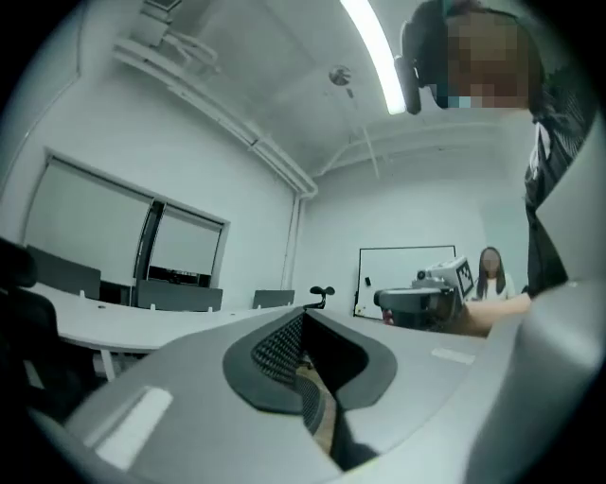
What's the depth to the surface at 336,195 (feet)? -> 8.7 ft
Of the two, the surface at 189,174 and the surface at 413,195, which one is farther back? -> the surface at 413,195
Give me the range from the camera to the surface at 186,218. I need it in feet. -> 4.3 ft
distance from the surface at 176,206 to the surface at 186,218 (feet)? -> 0.6 ft
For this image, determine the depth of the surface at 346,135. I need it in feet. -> 7.1 ft
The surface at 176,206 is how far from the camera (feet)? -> 4.0 ft
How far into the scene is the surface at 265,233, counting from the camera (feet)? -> 6.9 ft
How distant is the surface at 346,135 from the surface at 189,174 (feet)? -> 8.1 ft
